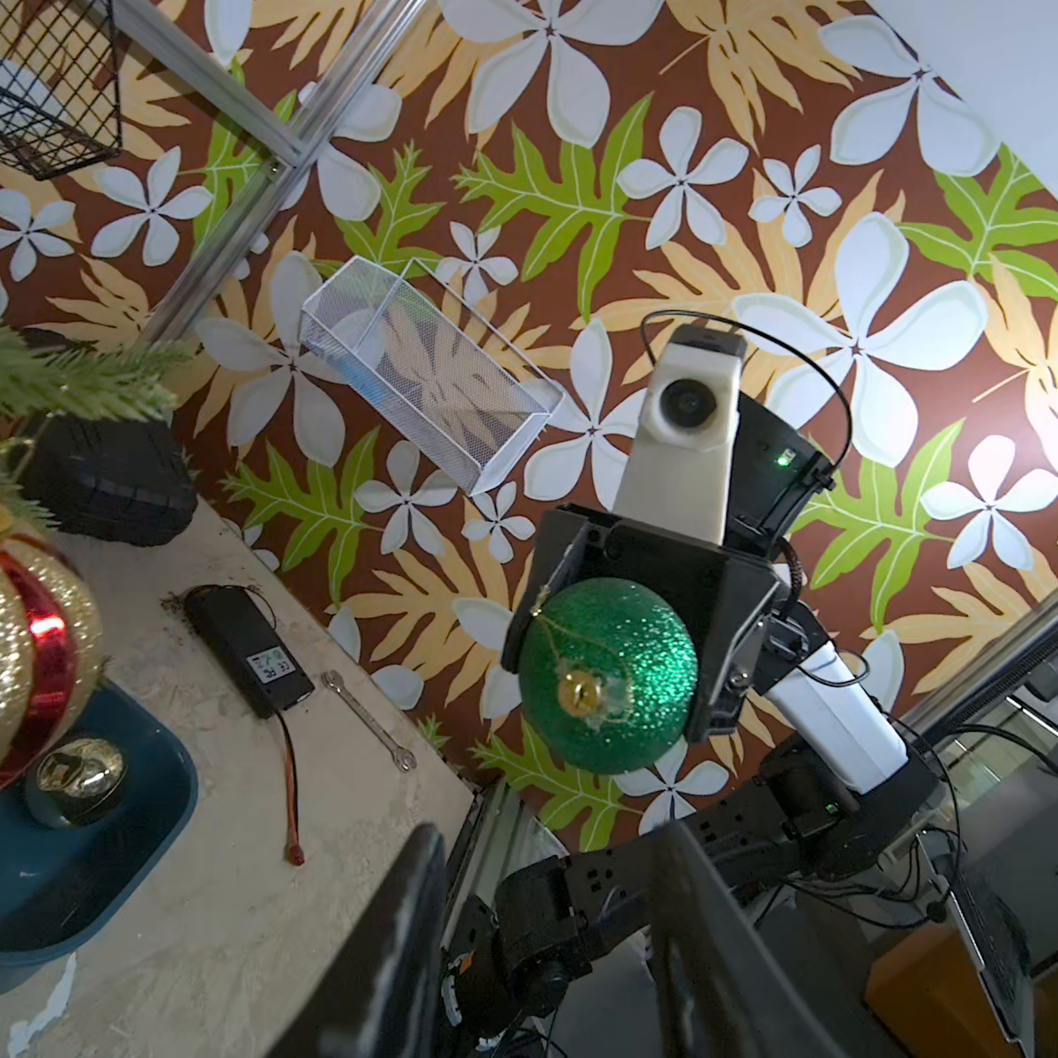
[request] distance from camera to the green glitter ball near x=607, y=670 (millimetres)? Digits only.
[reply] 168
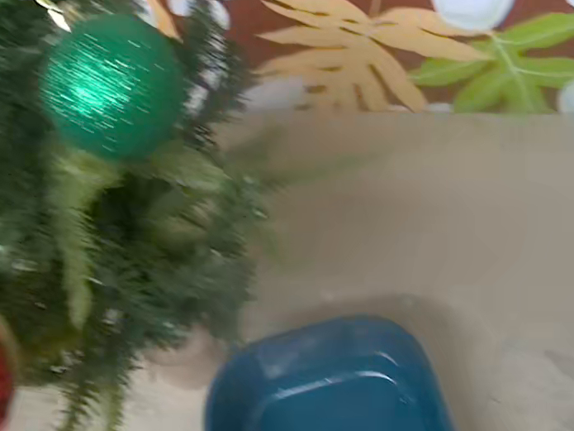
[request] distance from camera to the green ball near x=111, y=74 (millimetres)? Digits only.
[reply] 216
